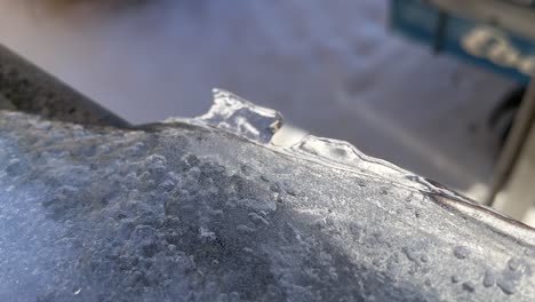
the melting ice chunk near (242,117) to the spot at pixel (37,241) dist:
3.0in.
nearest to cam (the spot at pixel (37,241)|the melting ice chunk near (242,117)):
The spot at pixel (37,241).
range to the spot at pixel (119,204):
9.2in.
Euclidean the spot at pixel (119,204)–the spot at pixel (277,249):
1.7in.
